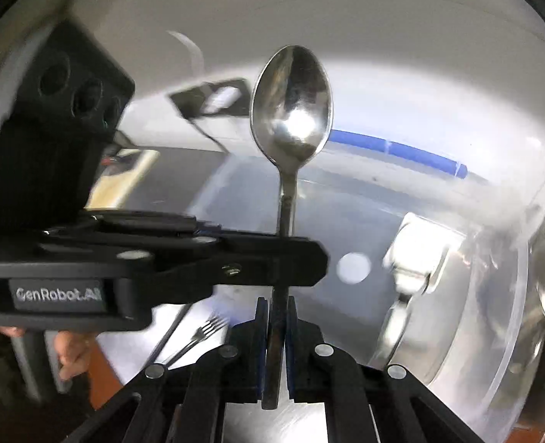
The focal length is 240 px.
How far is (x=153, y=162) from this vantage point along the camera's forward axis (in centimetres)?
66.0

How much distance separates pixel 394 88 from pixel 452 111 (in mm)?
75

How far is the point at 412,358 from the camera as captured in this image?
0.229 metres

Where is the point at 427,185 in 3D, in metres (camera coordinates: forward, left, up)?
(0.315, -0.247, 0.064)

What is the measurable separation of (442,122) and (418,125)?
0.035 metres

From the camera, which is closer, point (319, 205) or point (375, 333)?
point (375, 333)

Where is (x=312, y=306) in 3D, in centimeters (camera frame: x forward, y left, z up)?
(30.8, -5.5, -11.7)

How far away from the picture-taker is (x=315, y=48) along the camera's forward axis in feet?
0.774

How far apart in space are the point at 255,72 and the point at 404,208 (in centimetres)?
31.7

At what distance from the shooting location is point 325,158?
1.390 ft

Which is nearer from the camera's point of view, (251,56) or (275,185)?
(251,56)

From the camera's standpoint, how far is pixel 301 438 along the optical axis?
0.215m

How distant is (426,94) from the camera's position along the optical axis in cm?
20.0

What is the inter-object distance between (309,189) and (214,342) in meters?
0.302

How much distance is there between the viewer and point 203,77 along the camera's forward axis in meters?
0.378

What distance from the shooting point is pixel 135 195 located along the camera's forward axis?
0.596m

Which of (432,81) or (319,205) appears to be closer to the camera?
(432,81)
